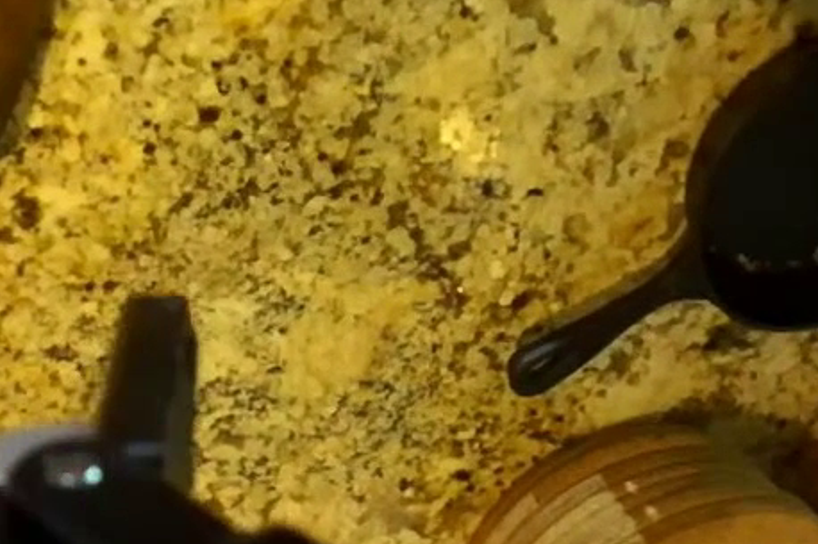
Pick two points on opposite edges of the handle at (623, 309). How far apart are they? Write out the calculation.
True size ≈ 10.5 cm
Edges: (510, 381), (700, 261)
Apparent size = √((700 - 510)² + (381 - 261)²) = 225 px
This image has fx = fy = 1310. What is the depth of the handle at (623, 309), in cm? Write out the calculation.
Distance = focal length × true size / apparent size = 1310 × 10.5 / 225 = 61.1 cm
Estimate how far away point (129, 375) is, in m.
0.136
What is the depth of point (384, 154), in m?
0.552
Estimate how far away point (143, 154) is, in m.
0.518
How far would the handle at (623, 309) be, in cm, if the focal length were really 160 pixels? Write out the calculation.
Distance = focal length × true size / apparent size = 160 × 10.5 / 225 = 7.5 cm
